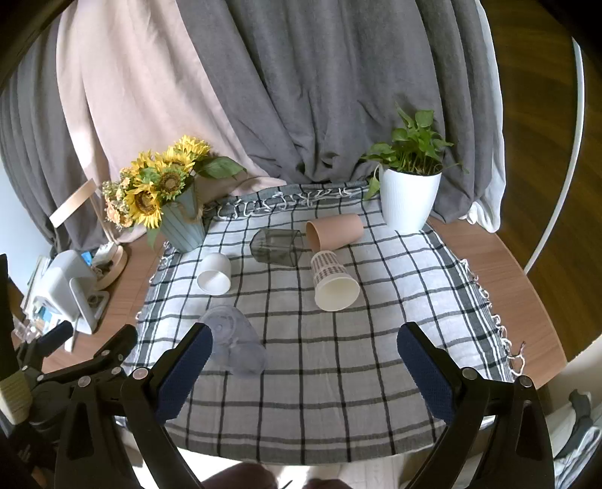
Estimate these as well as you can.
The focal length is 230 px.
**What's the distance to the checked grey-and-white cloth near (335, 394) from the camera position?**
27.9 centimetres.

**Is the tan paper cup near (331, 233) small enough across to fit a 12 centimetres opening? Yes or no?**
Yes.

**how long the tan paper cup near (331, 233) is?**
12.1 centimetres.

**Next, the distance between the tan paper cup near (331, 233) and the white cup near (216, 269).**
22.6 centimetres.

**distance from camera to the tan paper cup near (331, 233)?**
44.2 centimetres.

